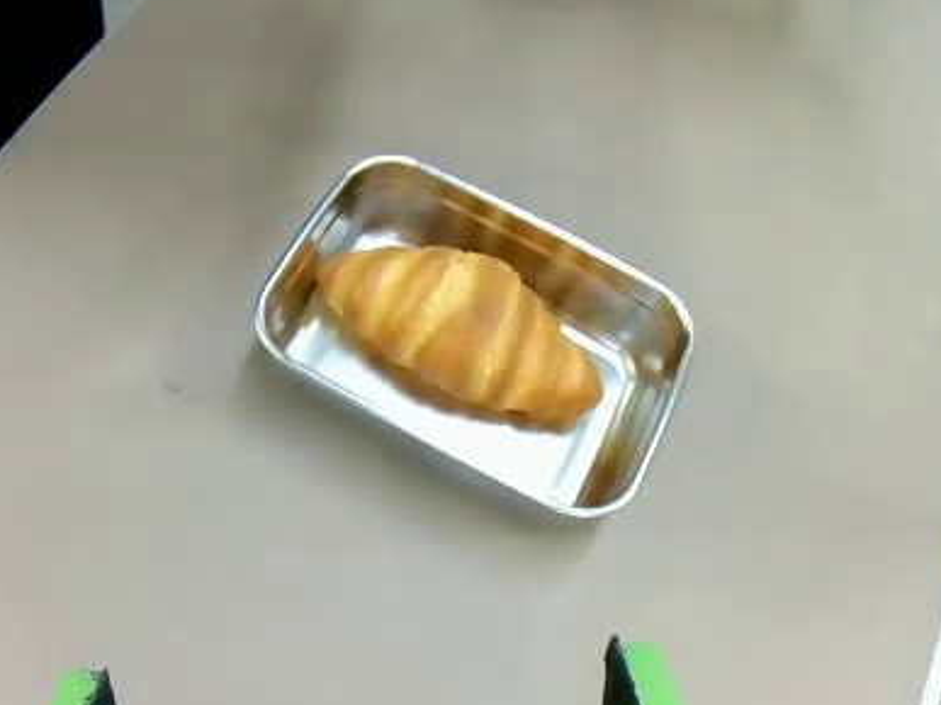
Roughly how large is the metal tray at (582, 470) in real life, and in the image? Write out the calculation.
Real size ≈ 19.2 cm
Edges: (298, 237), (662, 426)
Size in the image = √((662 - 298)² + (426 - 237)²) = 410 px
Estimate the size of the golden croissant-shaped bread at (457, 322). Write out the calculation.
Real size ≈ 14.5 cm
Edges: (325, 266), (600, 384)
Size in the image = √((600 - 325)² + (384 - 266)²) = 299 px
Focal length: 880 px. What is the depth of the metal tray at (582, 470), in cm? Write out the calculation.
Distance from the camera = focal length × real size / size in the image = 880 × 19.2 / 410 = 41.2 cm
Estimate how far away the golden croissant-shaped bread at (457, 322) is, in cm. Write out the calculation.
Distance from the camera = focal length × real size / size in the image = 880 × 14.5 / 299 = 42.7 cm
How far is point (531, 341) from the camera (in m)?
0.407
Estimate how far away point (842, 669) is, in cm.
39.4
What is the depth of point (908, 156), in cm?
52.7
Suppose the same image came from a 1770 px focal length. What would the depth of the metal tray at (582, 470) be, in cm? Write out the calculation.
Distance from the camera = focal length × real size / size in the image = 1770 × 19.2 / 410 = 82.9 cm
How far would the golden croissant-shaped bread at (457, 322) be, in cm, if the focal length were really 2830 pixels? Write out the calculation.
Distance from the camera = focal length × real size / size in the image = 2830 × 14.5 / 299 = 137.2 cm
